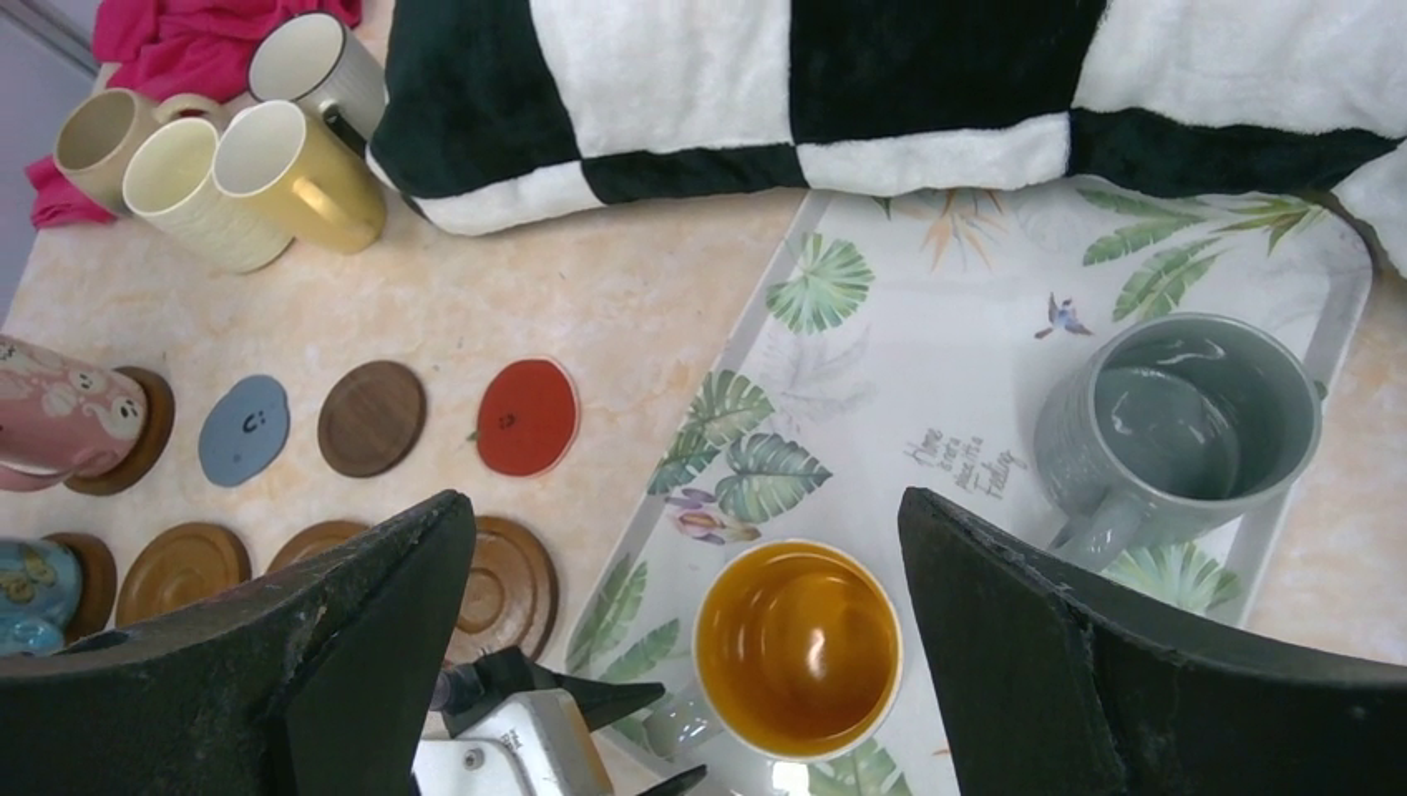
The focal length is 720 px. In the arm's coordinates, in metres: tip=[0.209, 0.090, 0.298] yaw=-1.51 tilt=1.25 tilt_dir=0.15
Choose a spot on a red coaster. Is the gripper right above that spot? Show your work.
Red coaster: pixel (530, 413)
Where the gripper would land: (817, 612)
Error right in the picture ≈ -0.194 m
Error up in the picture ≈ 0.139 m
Picture right, in the arm's axes = (cos(yaw), sin(yaw)) = (cos(-1.51), sin(-1.51)) = (0.061, -0.998)
Picture up, in the arm's axes = (-sin(yaw), cos(yaw)) = (0.998, 0.061)
Move = error right · picture right + error up · picture up = -0.194 · (0.061, -0.998) + 0.139 · (0.998, 0.061) = (0.127, 0.202) m
Goal = tip + move = (0.209, 0.090) + (0.127, 0.202) = (0.336, 0.292) m
Length of the move = √(0.127² + 0.202²) = 0.239 m
Lined up (within 0.02 m)? 0.239 ≥ 0.02, so no
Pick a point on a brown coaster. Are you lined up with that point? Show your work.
Brown coaster: pixel (374, 407)
Where the gripper would land: (817, 612)
Error right in the picture ≈ -0.319 m
Error up in the picture ≈ 0.153 m
Picture right, in the arm's axes = (cos(yaw), sin(yaw)) = (cos(-1.51), sin(-1.51)) = (0.061, -0.998)
Picture up, in the arm's axes = (-sin(yaw), cos(yaw)) = (0.998, 0.061)
Move = error right · picture right + error up · picture up = -0.319 · (0.061, -0.998) + 0.153 · (0.998, 0.061) = (0.133, 0.328) m
Goal = tip + move = (0.209, 0.090) + (0.133, 0.328) = (0.342, 0.418) m
Length of the move = √(0.133² + 0.328²) = 0.354 m
Lined up (within 0.02 m)? 0.354 ≥ 0.02, so no
